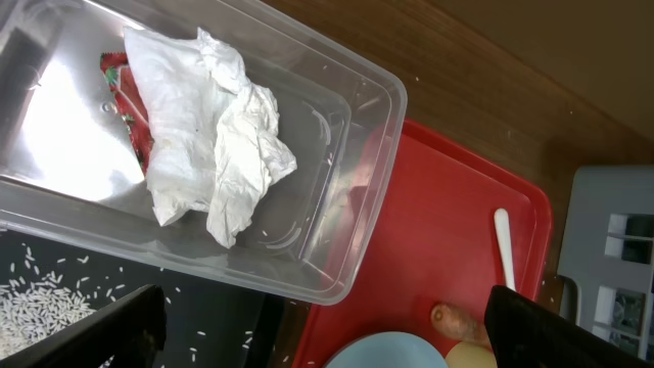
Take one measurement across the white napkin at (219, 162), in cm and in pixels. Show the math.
Real size ≈ 18.3 cm
Edge pixels: (198, 29), (232, 245)
Apparent size = √((232 - 198)² + (245 - 29)²) = 219 px
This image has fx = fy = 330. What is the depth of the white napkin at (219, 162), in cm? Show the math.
Depth = focal length · real size / apparent size = 330 · 18.3 / 219 = 27.6 cm
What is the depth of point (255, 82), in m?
0.320
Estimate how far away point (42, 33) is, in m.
0.265
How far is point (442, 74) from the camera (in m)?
0.405
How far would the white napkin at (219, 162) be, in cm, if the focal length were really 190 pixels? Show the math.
Depth = focal length · real size / apparent size = 190 · 18.3 / 219 = 15.9 cm
